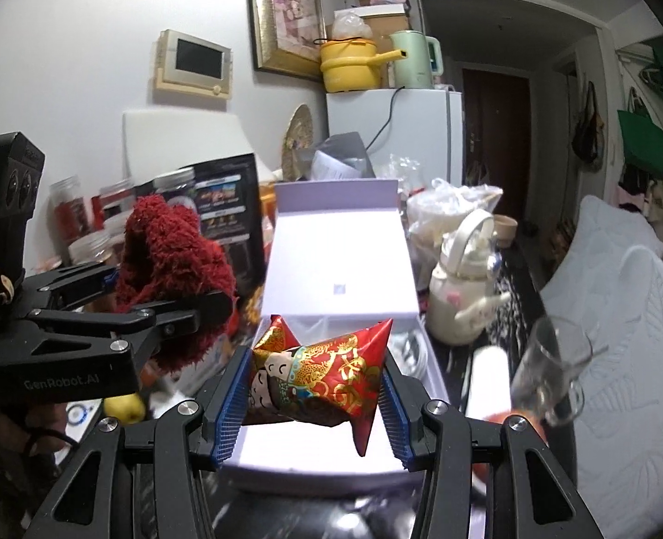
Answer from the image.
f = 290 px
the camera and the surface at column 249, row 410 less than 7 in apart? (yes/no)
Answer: Yes
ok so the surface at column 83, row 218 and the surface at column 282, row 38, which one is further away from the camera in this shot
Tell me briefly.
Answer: The surface at column 282, row 38 is farther.
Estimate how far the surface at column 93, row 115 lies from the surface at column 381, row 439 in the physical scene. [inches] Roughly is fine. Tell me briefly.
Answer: That's roughly 27 in.
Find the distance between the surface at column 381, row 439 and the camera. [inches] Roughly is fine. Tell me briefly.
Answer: The surface at column 381, row 439 sits about 11 in away.
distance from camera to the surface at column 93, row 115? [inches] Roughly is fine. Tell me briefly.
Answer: The surface at column 93, row 115 sits about 13 in away.
